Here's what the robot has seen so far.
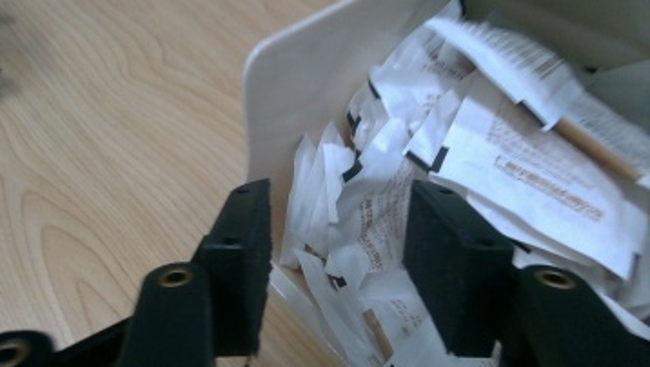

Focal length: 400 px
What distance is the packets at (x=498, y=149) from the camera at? 12.6 cm
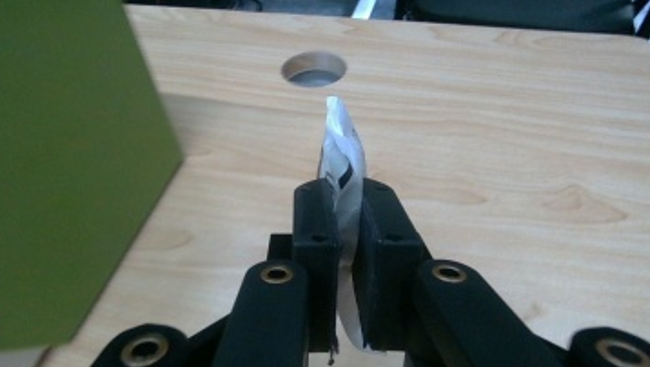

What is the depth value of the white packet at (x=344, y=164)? 9.8 cm
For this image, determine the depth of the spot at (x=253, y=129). 26.0 cm
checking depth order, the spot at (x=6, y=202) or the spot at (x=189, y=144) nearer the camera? the spot at (x=6, y=202)
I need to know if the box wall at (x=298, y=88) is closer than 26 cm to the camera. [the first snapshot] yes
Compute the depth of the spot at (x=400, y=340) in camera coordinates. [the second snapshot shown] 8.3 cm
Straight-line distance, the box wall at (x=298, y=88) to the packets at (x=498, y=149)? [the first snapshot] 6.6 cm
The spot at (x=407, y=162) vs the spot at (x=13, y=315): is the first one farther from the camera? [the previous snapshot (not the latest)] no
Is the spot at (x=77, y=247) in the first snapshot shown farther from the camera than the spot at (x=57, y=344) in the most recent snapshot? yes
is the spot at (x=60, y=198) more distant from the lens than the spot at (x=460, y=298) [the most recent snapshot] yes
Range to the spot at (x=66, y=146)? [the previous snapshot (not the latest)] 22.3 cm
